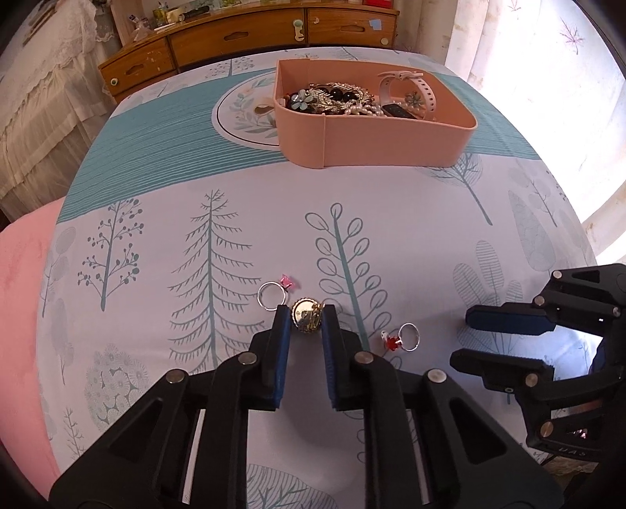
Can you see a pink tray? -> yes
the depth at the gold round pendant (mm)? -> I'd estimate 124 mm.
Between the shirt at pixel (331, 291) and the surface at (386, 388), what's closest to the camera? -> I don't see any shirt in this image.
